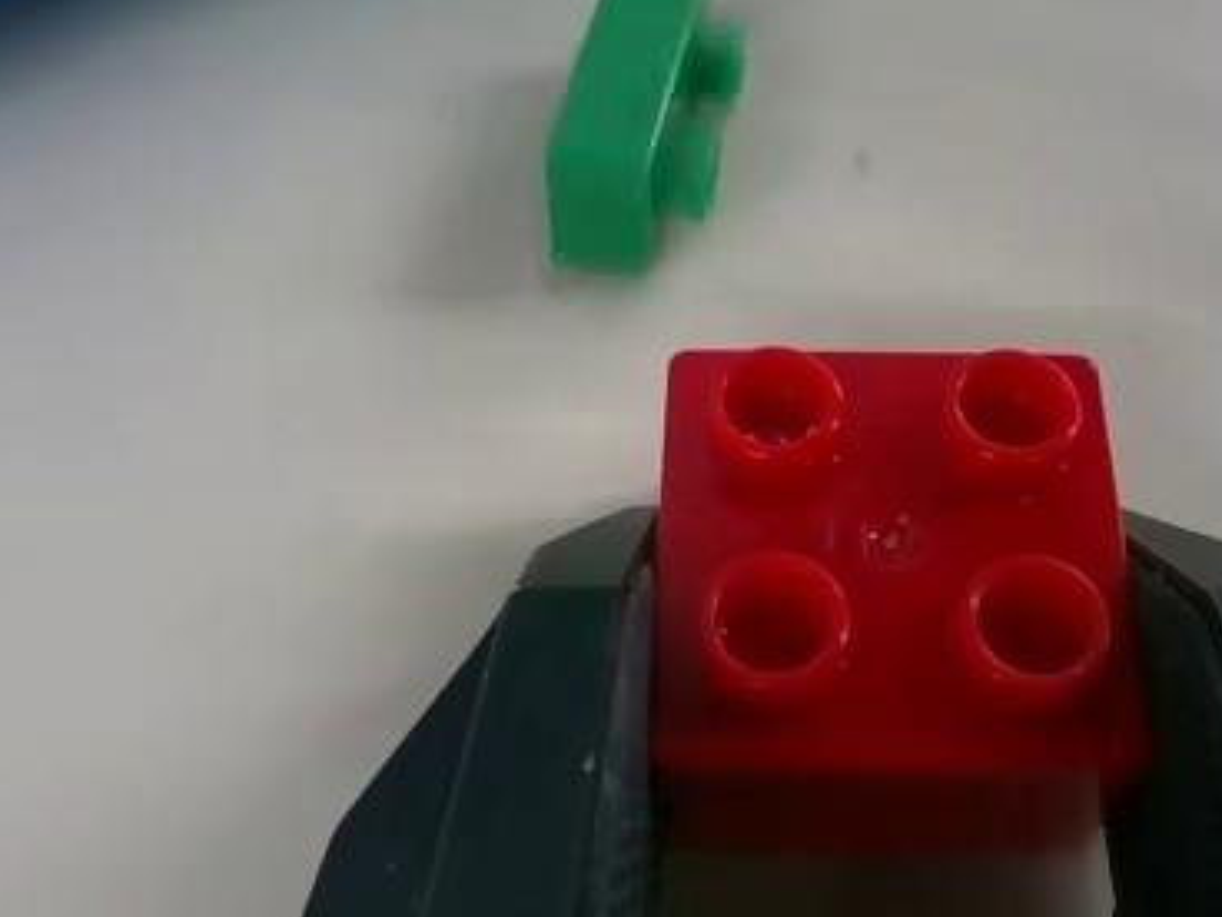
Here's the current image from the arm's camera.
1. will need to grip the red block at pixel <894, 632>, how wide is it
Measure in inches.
1.2 inches
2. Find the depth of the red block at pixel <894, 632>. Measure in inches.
3.4 inches
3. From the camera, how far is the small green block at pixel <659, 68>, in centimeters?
13.3 centimeters
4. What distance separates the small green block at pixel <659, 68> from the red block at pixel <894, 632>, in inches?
2.9 inches
